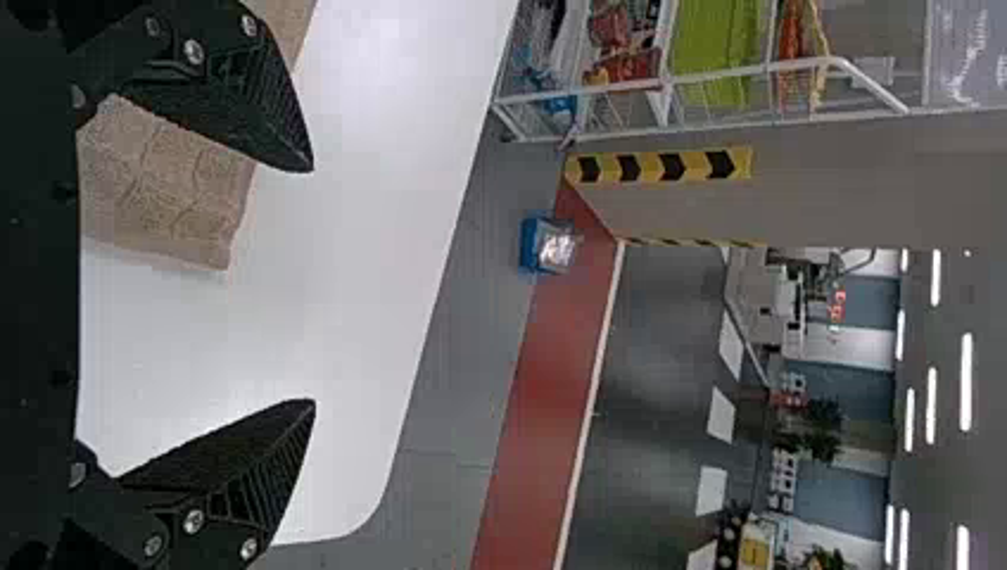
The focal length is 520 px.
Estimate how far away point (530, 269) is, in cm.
210.9
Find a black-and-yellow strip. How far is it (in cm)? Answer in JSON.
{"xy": [718, 162], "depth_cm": 202.8}
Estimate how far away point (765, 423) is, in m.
10.088
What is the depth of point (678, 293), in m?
4.354
